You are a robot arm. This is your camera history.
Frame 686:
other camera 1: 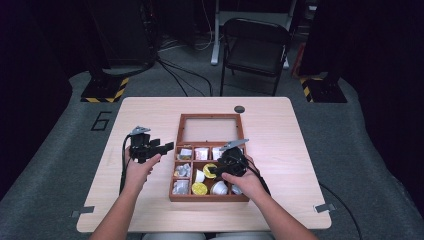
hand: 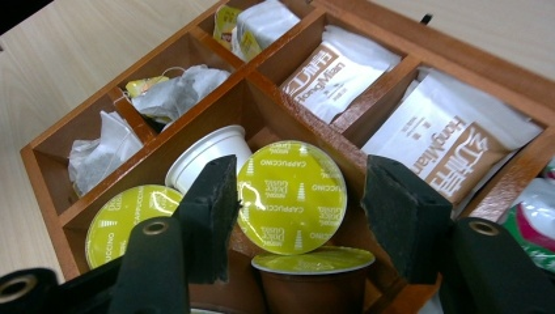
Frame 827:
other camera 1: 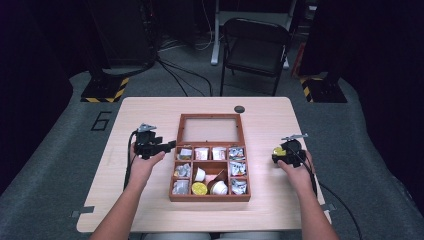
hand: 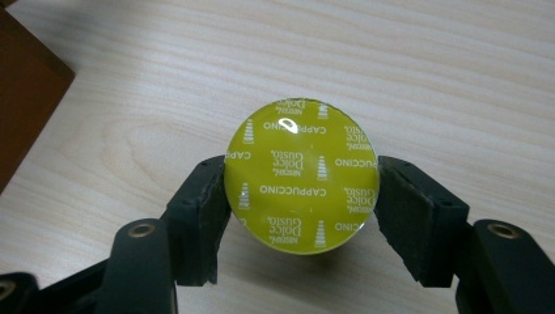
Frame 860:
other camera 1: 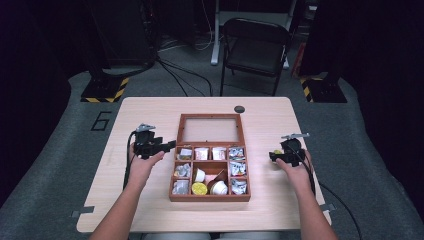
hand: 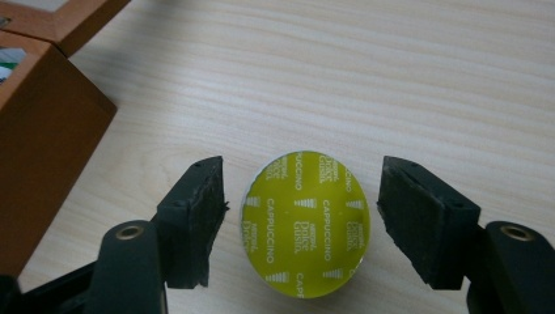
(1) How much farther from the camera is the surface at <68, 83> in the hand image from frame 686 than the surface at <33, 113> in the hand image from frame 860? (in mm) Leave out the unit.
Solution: 152
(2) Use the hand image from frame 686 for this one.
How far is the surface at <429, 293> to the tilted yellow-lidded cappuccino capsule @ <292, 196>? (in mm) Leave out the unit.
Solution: 62
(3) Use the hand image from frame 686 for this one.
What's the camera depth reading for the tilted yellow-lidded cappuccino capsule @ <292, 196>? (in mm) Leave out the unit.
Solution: 129
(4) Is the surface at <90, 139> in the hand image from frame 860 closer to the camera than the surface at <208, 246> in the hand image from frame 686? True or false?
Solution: false
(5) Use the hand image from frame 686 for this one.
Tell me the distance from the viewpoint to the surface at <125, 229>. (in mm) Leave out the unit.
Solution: 139
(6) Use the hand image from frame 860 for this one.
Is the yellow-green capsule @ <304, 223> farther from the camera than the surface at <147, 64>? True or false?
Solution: false
